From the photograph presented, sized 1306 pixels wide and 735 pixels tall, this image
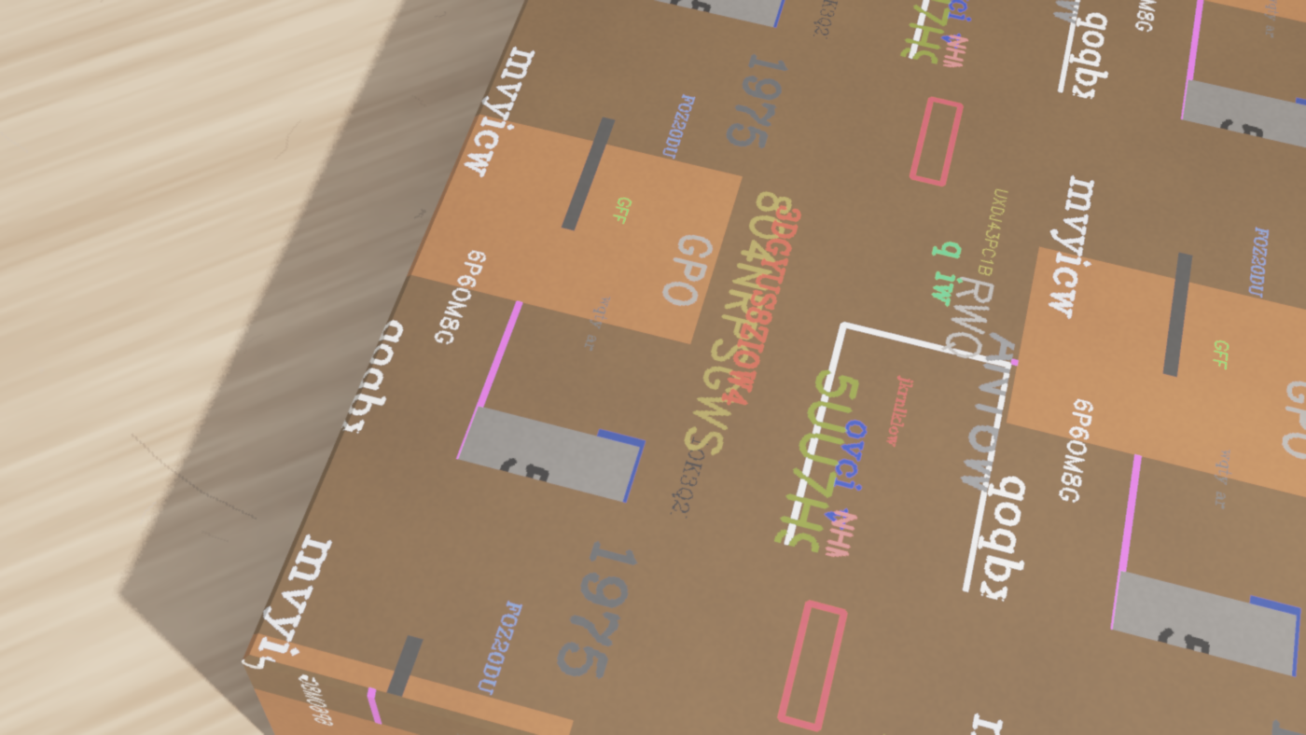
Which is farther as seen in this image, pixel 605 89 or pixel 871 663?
pixel 605 89

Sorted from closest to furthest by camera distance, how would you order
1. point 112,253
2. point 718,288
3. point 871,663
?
1. point 871,663
2. point 718,288
3. point 112,253

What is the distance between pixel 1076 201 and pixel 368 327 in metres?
0.108

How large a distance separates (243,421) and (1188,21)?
156 millimetres

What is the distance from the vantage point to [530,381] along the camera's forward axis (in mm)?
221

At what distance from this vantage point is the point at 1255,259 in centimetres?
23.5

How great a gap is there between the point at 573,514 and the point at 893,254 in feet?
0.195

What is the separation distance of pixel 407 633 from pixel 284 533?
0.050 meters

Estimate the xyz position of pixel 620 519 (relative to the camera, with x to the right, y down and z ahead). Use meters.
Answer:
(-0.004, 0.019, 0.211)

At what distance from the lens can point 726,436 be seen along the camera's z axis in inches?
8.56

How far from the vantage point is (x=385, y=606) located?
203 mm

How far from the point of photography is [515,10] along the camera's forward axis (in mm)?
300

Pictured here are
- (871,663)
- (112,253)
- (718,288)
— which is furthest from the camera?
(112,253)

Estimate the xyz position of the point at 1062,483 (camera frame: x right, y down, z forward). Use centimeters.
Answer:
(5.2, 1.5, 21.6)

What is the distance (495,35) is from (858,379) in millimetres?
110

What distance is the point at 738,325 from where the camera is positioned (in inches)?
8.91

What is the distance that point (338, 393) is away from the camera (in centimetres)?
25.8

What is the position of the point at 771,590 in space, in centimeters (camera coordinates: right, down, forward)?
(1.4, 2.7, 20.6)

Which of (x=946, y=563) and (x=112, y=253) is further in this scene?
(x=112, y=253)

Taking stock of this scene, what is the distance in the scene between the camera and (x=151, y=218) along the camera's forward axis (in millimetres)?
274

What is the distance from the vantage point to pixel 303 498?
0.815 ft

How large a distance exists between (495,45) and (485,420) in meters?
0.101

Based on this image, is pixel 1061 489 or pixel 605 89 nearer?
pixel 1061 489
